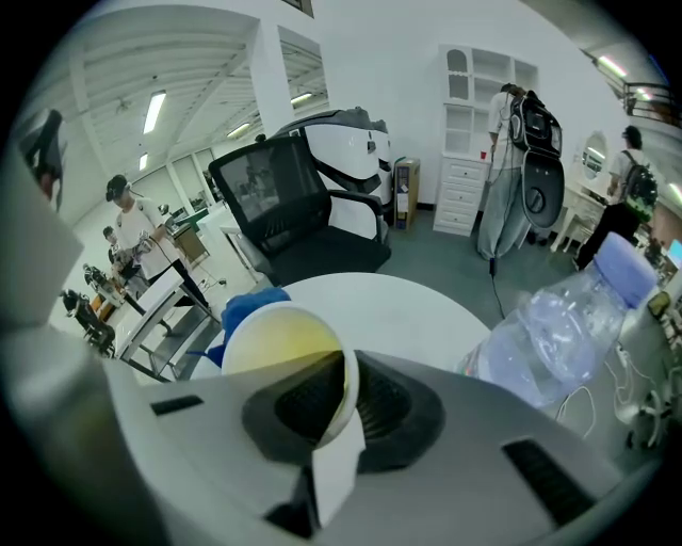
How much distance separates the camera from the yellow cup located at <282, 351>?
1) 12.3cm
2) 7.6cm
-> 1
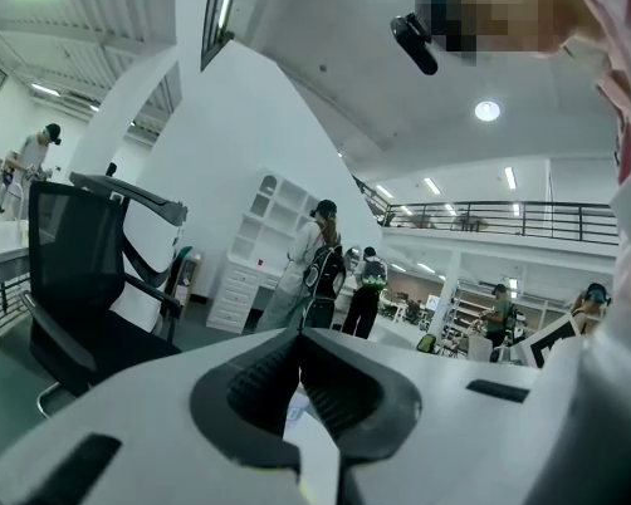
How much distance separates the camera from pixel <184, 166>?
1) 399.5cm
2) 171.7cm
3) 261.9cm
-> 2
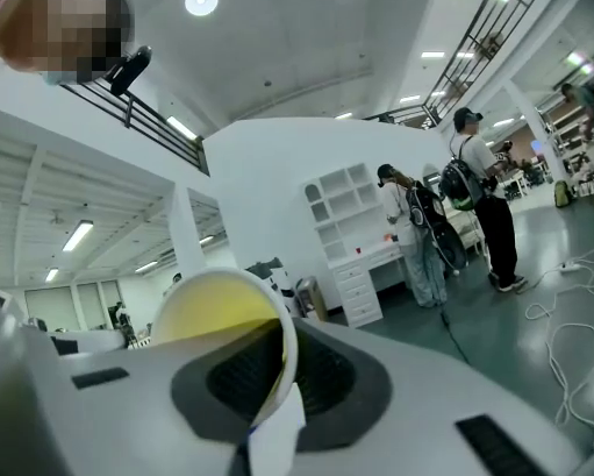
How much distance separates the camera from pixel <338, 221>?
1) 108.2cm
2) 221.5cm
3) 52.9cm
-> 2
